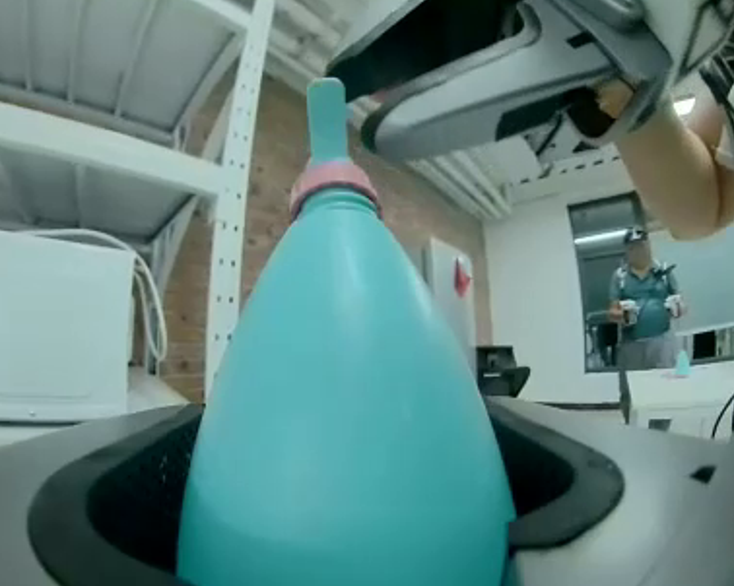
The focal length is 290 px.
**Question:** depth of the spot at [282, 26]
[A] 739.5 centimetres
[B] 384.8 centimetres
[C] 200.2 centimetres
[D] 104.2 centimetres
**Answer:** D

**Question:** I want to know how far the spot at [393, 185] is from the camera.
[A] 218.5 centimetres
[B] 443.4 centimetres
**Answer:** A

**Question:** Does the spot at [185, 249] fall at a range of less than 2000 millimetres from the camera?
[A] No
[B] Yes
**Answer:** B

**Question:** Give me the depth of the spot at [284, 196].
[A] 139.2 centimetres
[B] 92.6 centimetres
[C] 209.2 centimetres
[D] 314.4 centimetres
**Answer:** A

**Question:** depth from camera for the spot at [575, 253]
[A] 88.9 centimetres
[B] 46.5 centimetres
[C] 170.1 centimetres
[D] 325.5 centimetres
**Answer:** D

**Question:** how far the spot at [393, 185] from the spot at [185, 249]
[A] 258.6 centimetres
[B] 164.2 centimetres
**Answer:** B

